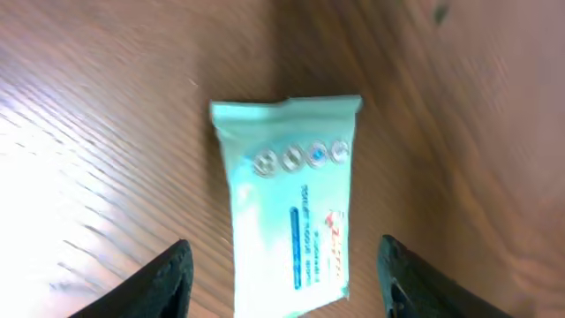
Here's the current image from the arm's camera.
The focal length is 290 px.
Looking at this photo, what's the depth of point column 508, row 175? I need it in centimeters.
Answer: 25.6 centimeters, roughly.
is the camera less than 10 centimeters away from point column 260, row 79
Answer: No
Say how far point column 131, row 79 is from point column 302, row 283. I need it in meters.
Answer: It comes to 0.143 meters.
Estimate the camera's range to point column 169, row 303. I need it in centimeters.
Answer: It's 7.2 centimeters away.
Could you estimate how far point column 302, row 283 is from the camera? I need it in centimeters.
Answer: Around 16.9 centimeters.
